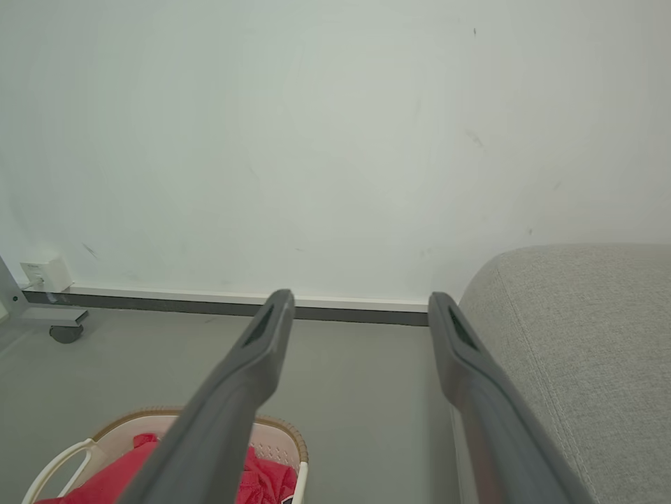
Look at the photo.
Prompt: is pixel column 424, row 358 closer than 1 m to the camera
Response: Yes

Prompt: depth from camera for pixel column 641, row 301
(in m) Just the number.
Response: 0.280

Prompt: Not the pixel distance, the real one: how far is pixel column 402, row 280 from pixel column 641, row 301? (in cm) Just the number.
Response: 48.5

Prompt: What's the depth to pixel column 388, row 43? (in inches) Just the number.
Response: 21.9

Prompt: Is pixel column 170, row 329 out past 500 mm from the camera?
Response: Yes

